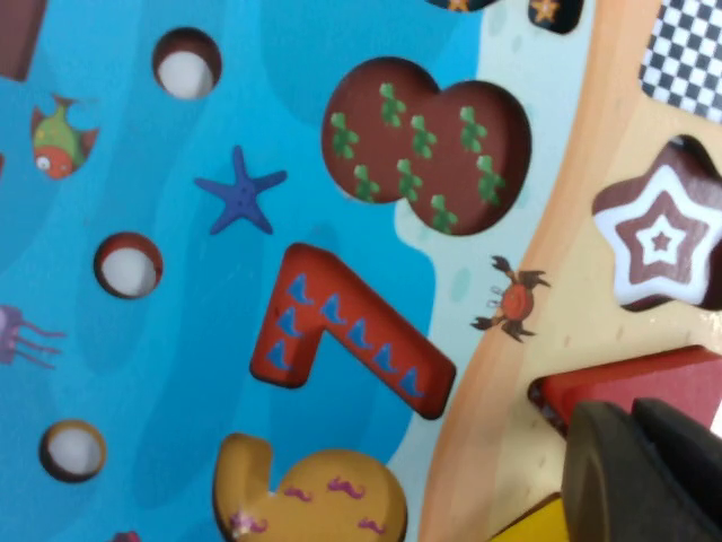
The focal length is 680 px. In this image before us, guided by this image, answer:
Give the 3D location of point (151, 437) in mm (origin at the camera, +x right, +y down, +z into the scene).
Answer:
(-38, 28, 123)

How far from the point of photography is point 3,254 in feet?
0.392

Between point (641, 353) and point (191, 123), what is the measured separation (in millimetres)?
91

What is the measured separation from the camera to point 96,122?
119 millimetres

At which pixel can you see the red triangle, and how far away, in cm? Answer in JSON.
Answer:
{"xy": [649, 378], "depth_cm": 12.3}

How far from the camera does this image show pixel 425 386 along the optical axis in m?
0.127

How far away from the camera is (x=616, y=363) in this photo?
0.127 metres

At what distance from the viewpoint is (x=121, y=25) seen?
0.387ft

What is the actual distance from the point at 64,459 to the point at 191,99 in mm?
67

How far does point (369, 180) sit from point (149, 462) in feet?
0.210

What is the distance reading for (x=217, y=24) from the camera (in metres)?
0.119

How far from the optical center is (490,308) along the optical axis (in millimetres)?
125

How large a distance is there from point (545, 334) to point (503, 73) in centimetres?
4.7

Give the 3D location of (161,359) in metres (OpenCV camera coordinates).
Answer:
(-0.036, 0.014, 0.122)

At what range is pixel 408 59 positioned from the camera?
0.122 m
